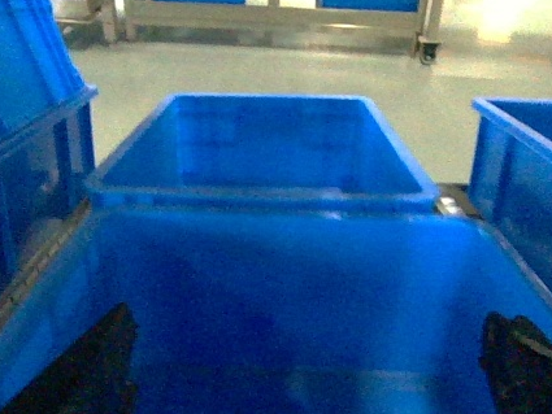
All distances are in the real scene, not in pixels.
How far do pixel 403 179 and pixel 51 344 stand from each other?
0.374 m

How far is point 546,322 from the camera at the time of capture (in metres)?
0.325

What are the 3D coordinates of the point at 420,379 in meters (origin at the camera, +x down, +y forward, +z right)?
(0.154, 0.467, 0.128)

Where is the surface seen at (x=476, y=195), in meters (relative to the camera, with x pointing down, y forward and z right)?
(-0.018, 0.844, 0.320)

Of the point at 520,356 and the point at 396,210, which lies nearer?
the point at 520,356

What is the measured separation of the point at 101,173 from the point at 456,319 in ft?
1.147

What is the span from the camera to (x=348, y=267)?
0.434 m

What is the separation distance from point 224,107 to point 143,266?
1.503 ft

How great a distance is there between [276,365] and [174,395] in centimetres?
9.3

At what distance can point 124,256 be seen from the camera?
0.428 metres

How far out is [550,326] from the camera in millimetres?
320

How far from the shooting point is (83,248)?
365 mm

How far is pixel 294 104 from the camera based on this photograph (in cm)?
83.3

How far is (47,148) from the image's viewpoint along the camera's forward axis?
2.228 ft

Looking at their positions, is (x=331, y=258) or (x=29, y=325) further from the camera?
(x=331, y=258)

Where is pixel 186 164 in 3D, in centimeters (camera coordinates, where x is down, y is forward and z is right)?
(-7.1, 86.9, -14.9)

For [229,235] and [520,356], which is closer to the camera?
[520,356]

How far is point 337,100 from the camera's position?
2.708 ft

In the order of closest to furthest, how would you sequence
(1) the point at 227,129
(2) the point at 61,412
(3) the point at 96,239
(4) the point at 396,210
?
1. (2) the point at 61,412
2. (3) the point at 96,239
3. (4) the point at 396,210
4. (1) the point at 227,129

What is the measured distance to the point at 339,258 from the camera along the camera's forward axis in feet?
1.416

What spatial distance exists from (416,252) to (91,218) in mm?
261

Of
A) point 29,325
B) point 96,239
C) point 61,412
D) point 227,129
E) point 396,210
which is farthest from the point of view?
point 227,129
